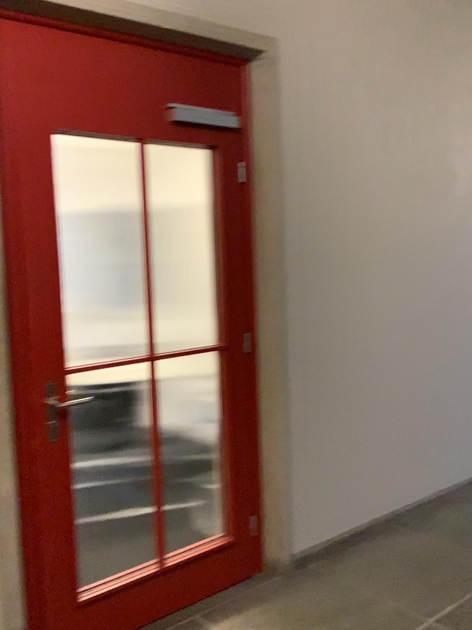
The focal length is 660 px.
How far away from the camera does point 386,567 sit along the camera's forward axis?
3.19 metres

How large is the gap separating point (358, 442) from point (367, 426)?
0.11m

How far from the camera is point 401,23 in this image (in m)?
3.61

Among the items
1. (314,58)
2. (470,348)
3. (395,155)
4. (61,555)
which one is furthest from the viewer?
(470,348)

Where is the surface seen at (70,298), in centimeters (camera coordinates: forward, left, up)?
(245, 61, 6)

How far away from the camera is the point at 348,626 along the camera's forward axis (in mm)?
2689

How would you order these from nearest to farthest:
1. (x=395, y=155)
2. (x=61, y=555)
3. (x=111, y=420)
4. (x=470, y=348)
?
(x=61, y=555) < (x=395, y=155) < (x=111, y=420) < (x=470, y=348)

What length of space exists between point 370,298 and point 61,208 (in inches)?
71.0

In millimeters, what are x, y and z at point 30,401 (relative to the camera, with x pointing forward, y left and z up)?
(2362, 730, -308)

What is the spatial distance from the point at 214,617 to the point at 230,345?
1.14 metres

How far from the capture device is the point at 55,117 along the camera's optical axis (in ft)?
7.85

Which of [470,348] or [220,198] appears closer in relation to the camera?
[220,198]

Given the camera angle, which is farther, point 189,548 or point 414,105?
point 414,105

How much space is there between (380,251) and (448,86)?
1196 millimetres

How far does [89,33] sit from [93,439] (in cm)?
235

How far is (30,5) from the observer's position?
88.4 inches

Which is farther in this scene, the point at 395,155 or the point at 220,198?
the point at 395,155

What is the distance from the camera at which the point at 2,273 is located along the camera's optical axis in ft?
7.37

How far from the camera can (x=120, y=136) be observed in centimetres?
257

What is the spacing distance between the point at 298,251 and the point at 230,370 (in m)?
0.66

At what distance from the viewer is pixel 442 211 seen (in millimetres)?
3981

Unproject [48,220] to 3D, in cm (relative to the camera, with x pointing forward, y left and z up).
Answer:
(237, 67, 34)

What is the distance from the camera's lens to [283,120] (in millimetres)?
3061
